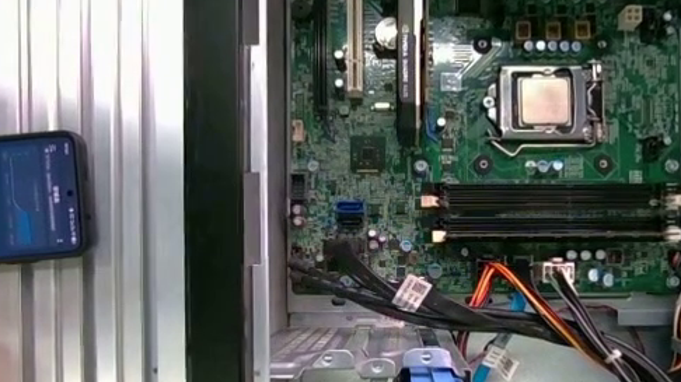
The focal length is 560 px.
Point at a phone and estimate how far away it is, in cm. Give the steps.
Pixel: (20, 182)
Edge pixels: (15, 134), (25, 260)
Size in pixels = √((25 - 15)² + (260 - 134)²) = 126 px
True size ≈ 7.9 cm
Distance from the camera = focal length × true size / size in pixels = 560 × 7.9 / 126 = 35.1 cm
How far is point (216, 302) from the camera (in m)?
0.185
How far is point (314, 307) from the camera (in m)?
0.350
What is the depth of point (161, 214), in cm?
35.7
